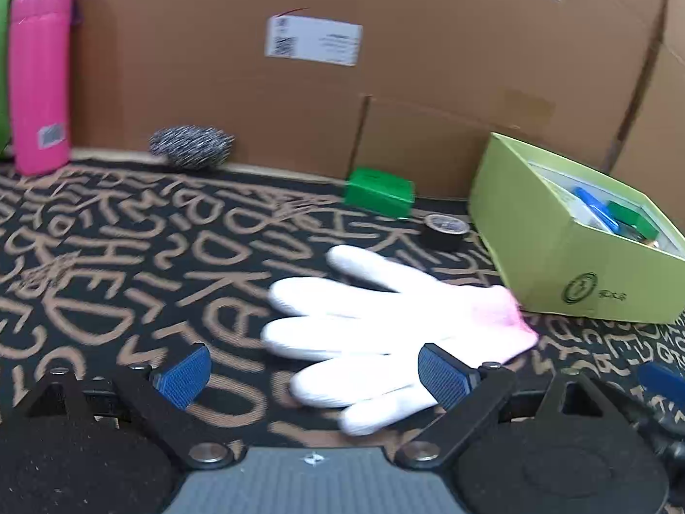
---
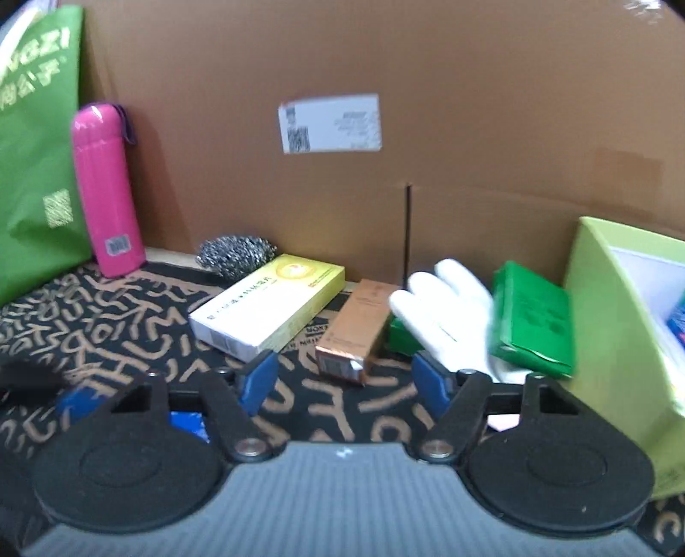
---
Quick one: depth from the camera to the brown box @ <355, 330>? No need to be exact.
19cm
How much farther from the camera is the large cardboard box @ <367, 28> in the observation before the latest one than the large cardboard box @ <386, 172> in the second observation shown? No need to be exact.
5cm
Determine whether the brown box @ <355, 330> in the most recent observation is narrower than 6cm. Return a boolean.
true
